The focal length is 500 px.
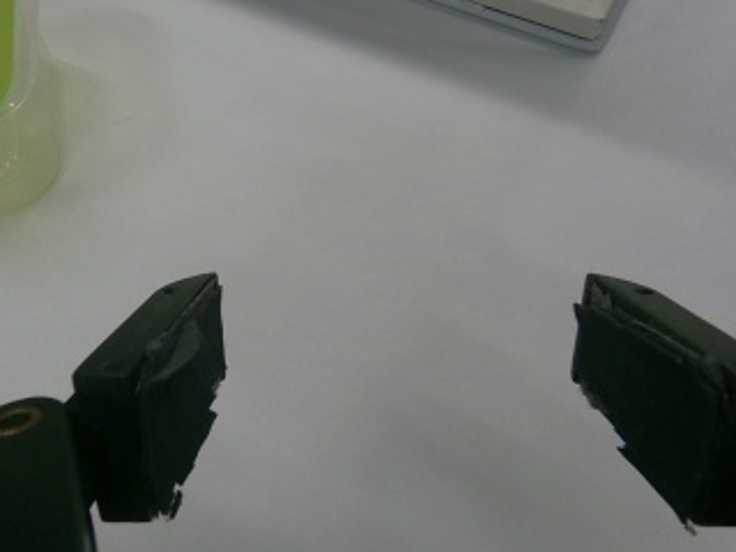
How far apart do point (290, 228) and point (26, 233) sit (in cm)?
10.2

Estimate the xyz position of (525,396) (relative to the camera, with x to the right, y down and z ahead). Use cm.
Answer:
(4.9, 3.8, 15.7)

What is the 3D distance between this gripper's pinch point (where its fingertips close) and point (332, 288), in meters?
0.064

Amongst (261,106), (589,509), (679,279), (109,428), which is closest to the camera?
(109,428)

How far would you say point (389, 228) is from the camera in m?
0.183

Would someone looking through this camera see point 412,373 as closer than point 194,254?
Yes

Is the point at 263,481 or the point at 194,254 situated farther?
the point at 194,254

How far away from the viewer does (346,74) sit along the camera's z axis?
21.7 centimetres

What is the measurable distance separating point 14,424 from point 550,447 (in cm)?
13.7

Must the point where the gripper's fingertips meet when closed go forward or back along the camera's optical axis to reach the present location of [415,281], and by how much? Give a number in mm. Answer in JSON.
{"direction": "forward", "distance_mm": 62}

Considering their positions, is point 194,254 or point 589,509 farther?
point 194,254

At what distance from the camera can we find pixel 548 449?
0.492 ft

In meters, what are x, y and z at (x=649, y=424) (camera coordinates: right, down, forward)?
(0.043, 0.023, 0.077)

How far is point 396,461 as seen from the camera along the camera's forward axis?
5.88 inches

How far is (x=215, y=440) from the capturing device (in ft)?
0.501

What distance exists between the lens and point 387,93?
21.2 cm

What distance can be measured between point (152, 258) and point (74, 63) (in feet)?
0.383

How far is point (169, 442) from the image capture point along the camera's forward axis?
0.072 metres

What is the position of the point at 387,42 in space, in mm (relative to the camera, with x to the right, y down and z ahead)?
(9, -105, 225)

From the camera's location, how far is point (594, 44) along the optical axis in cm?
21.4

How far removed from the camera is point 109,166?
0.199m

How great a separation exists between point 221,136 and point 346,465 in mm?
138

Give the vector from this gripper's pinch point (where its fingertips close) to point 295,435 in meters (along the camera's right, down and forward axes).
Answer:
(-0.028, 0.043, 0.041)

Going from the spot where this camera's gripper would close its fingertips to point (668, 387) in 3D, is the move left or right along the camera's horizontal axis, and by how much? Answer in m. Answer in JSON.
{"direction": "right", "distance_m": 0.038}

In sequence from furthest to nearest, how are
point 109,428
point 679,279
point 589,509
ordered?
point 679,279 → point 589,509 → point 109,428

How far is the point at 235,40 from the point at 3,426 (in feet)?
0.692

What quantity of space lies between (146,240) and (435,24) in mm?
160
